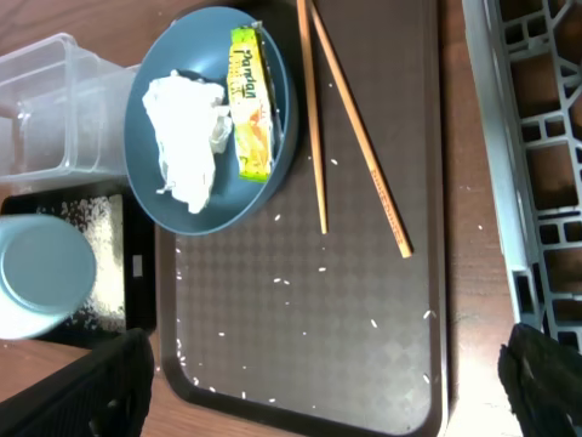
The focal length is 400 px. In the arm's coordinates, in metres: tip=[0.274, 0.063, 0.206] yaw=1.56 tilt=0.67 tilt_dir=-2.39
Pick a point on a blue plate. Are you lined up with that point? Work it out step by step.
Blue plate: at (192, 47)
Spot straight below the gripper: (464, 276)
Error right in the picture ~ -0.247 m
Error up in the picture ~ 0.209 m
Picture right, in the arm's axes = (cos(yaw), sin(yaw)) = (cos(1.56), sin(1.56)) = (0.011, 1.000)
Picture up, in the arm's axes = (-sin(yaw), cos(yaw)) = (-1.000, 0.011)
Move = error right * picture right + error up * picture up = -0.247 * (0.011, 1.000) + 0.209 * (-1.000, 0.011) = (-0.212, -0.245) m
New position = tip + move = (0.274, 0.063) + (-0.212, -0.245) = (0.062, -0.182) m
Length of the move = sqrt((-0.212)**2 + (-0.245)**2) = 0.324 m
Lined up (within 0.02 m)? 0.324 >= 0.02, so no
